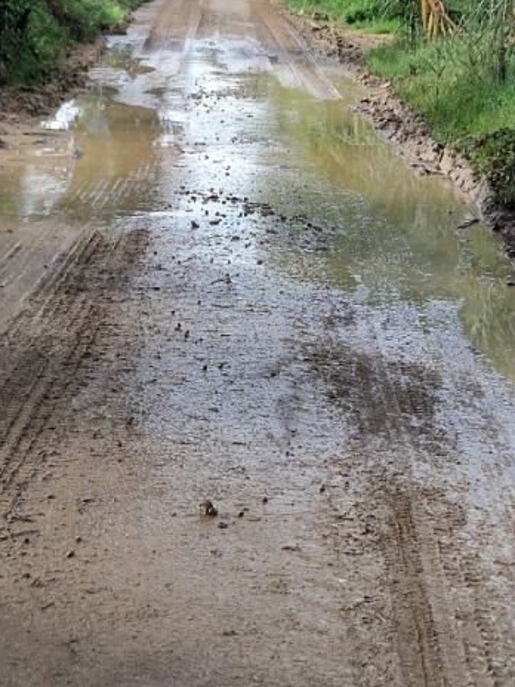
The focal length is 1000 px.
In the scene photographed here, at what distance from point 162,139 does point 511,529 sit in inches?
268

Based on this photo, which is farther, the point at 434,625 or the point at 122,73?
the point at 122,73

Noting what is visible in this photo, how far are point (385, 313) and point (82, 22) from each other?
40.6 feet

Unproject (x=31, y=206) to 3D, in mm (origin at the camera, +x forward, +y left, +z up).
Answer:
(7398, 1682, 1021)

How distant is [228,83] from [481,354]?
349 inches

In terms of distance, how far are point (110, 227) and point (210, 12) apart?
16557 mm

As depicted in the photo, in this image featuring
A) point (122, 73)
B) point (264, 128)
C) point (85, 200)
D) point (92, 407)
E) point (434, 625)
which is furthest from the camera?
point (122, 73)

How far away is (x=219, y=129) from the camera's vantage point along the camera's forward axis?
1030 centimetres

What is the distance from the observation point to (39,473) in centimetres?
388

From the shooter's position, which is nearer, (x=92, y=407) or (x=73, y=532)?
(x=73, y=532)

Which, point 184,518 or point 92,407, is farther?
point 92,407

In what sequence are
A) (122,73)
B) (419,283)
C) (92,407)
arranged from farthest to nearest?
(122,73)
(419,283)
(92,407)

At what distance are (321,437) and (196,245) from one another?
8.78 feet

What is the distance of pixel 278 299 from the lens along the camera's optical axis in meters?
5.76

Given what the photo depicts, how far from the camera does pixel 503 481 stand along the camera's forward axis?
160 inches

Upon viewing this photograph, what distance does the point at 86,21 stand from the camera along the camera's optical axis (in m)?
16.7

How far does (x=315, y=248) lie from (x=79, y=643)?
13.8 feet

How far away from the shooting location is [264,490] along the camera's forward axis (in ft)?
12.7

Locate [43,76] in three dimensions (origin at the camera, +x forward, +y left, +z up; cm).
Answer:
(1222, 264, 330)

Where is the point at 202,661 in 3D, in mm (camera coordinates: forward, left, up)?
(2973, 163, -934)

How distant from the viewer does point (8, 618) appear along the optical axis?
3.10 m

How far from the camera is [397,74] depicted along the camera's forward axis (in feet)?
42.8

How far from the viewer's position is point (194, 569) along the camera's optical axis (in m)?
3.39
